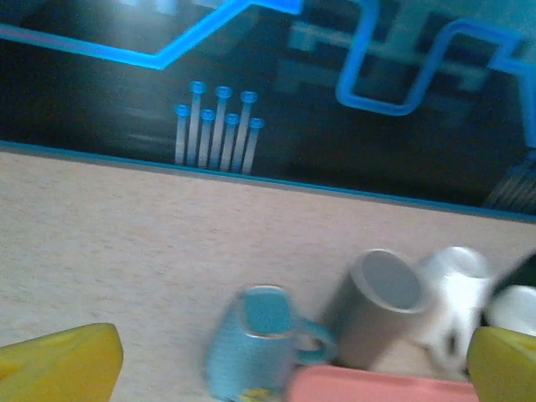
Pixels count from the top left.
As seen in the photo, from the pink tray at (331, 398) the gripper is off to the left.
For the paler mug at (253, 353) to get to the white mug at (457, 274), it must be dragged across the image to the right.
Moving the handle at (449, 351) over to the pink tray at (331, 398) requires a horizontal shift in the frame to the left.
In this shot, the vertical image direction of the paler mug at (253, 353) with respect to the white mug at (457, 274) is down.
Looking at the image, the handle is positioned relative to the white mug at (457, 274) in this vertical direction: down.
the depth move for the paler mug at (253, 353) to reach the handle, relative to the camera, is farther
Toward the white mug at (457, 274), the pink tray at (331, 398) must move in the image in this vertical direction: up.
